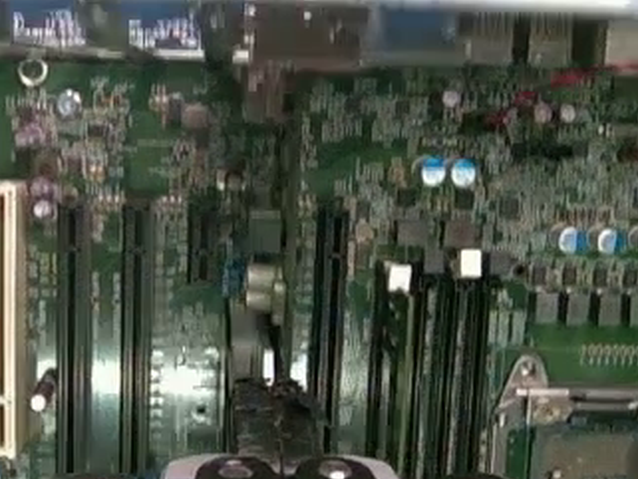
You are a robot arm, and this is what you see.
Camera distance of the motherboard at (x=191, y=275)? approx. 9.8in
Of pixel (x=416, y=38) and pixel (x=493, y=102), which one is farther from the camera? pixel (x=493, y=102)
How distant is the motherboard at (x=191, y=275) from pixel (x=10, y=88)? approx. 3.2in
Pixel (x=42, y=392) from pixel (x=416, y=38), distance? approx. 6.8in
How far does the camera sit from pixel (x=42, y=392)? approx. 9.7in
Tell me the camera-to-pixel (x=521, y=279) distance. approx. 10.5in
